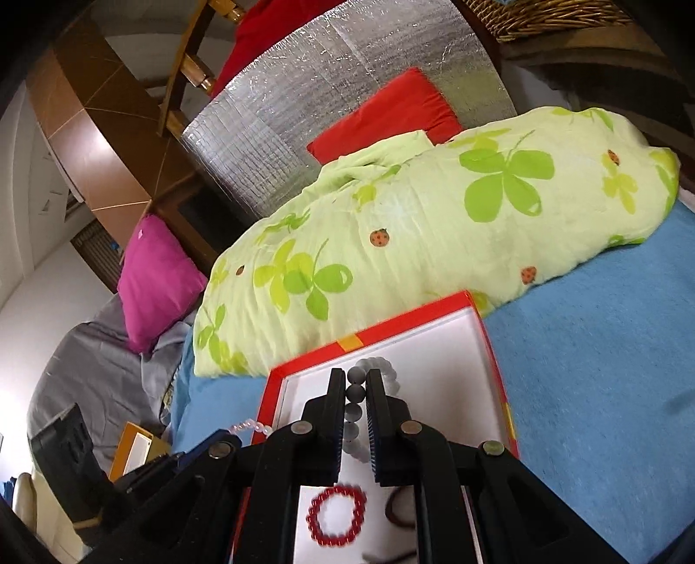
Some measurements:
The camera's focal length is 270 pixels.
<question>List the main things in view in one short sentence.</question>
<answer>There are beaded bracelets, a red-edged white tray, a black gripper, a patterned duvet, red and pink cushions, a blue bed cover, a silver panel and a wicker basket.</answer>
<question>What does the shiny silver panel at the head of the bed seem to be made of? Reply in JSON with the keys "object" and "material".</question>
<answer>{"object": "shiny silver panel", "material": "foil or a foil-like reflective sheet"}</answer>
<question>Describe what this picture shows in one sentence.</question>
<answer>A black gripper holds a string of grey beads over a white, red-edged tray or box lid on a bed, with a rolled-up leafy green duvet and some cushions behind it.</answer>
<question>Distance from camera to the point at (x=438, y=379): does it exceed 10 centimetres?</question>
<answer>yep</answer>
